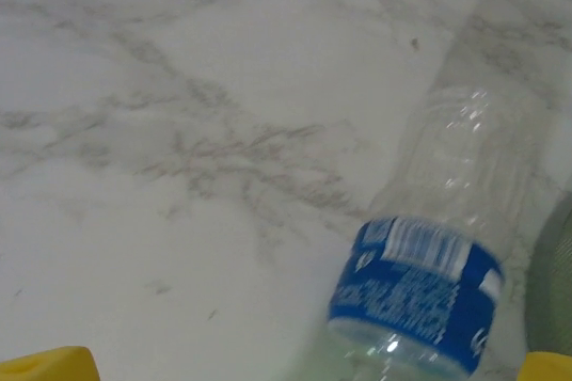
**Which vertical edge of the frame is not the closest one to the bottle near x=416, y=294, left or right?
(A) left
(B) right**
A

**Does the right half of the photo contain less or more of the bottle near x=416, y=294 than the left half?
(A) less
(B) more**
B

